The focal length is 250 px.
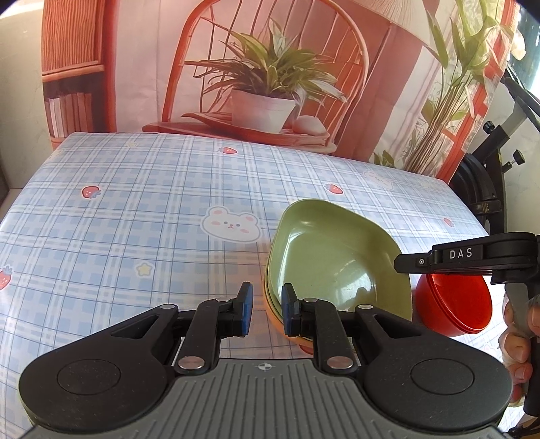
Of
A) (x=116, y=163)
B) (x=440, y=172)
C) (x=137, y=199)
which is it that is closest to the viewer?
(x=137, y=199)

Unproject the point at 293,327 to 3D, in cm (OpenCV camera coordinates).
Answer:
(1.2, 4.2, 9.9)

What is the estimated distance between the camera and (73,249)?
0.21 metres

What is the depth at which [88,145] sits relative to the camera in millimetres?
339

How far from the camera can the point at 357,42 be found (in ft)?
1.31

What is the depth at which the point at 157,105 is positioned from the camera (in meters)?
0.45

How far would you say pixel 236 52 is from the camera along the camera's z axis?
39.8cm

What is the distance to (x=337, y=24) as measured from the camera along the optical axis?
366mm

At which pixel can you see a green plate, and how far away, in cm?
(338, 257), 22.8 cm

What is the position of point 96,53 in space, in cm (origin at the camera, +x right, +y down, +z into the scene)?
(-33.5, -34.4, 32.1)

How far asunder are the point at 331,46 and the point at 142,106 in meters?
0.41

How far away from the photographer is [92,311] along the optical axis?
0.565 ft

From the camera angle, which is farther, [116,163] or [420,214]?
[420,214]

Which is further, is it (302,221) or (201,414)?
(302,221)

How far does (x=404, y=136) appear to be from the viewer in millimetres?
597

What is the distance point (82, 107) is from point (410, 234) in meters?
0.68

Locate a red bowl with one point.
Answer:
(452, 304)

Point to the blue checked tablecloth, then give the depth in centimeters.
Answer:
[135, 220], 25.5 centimeters

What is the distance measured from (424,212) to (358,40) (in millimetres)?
381

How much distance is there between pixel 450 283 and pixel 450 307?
32mm
